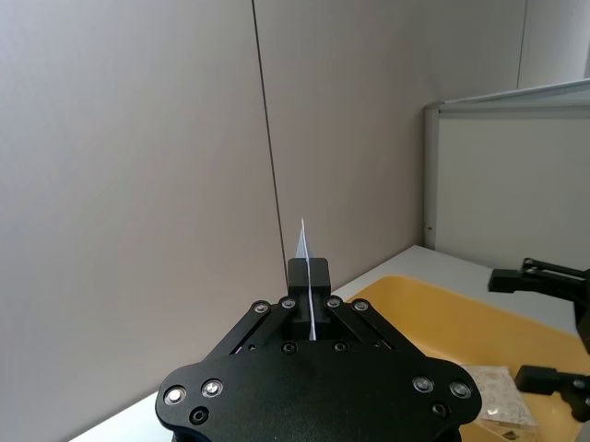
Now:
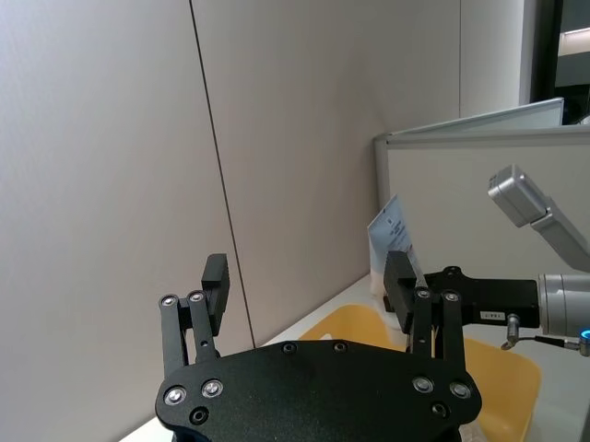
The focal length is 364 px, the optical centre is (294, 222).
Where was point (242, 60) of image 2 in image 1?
[296, 15]
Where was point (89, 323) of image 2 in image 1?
[139, 274]
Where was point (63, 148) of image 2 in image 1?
[118, 99]
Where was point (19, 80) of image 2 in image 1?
[80, 27]
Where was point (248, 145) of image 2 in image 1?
[297, 106]
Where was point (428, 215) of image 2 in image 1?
[477, 191]
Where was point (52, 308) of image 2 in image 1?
[105, 256]
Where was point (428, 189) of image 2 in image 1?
[480, 162]
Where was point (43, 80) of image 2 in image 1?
[102, 28]
